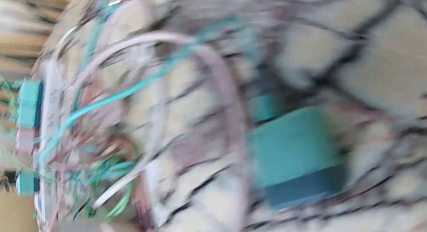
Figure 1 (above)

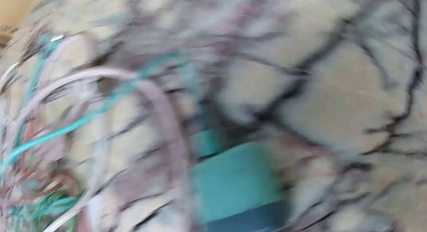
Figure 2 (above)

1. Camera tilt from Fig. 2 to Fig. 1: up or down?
Down
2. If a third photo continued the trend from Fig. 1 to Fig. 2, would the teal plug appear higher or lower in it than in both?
Lower
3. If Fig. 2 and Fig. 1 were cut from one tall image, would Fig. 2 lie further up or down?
Up
